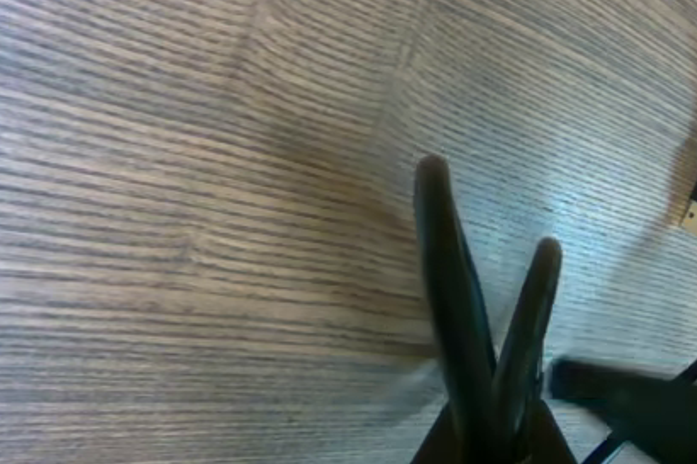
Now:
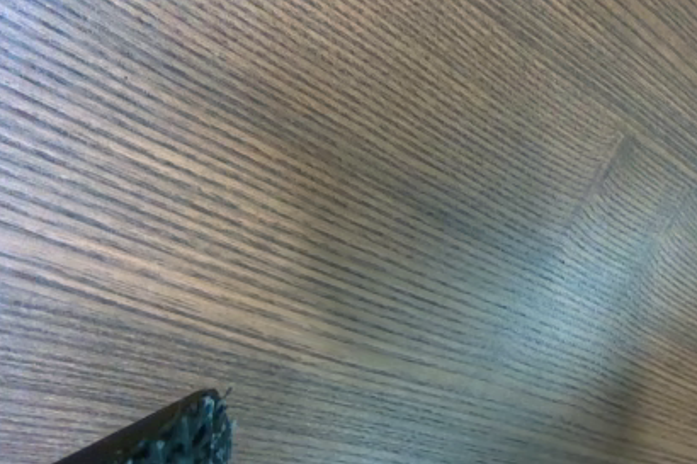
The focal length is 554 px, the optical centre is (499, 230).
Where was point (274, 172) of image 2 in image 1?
out of view
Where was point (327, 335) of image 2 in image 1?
out of view
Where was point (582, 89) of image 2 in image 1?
out of view
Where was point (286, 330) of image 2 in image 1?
out of view
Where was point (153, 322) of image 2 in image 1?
out of view
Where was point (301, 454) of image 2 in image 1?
out of view
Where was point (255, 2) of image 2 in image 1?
out of view
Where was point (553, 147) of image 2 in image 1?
out of view
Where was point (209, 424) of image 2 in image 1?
on the gripper
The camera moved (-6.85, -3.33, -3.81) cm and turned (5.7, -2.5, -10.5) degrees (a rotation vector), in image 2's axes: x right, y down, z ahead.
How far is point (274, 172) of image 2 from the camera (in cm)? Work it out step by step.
Match in image 1: out of view, so can't triangulate
Depth by eye ≈ 12.5 cm
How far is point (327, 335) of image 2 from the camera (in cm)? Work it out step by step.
Match in image 1: out of view, so can't triangulate
Depth by eye ≈ 14.2 cm
